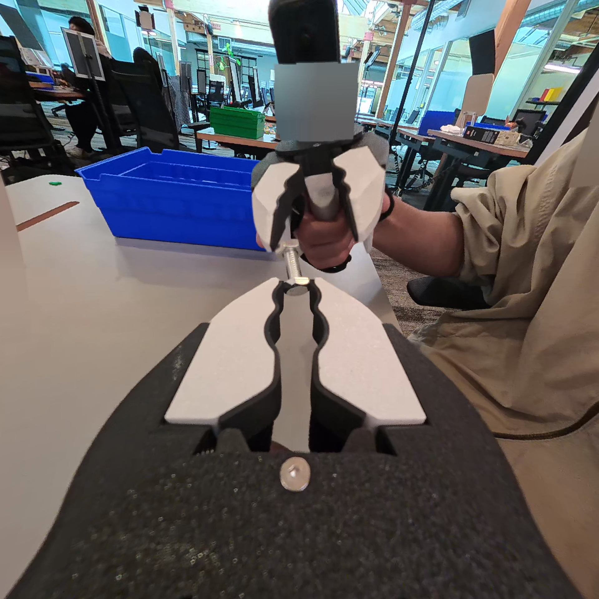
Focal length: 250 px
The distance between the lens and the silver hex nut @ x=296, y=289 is 13 centimetres.
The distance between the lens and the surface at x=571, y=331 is 28 centimetres.
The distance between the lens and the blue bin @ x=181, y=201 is 37 centimetres.
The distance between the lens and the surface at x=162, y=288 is 33 centimetres.
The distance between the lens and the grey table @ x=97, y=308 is 29 centimetres.
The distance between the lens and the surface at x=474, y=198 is 37 centimetres.
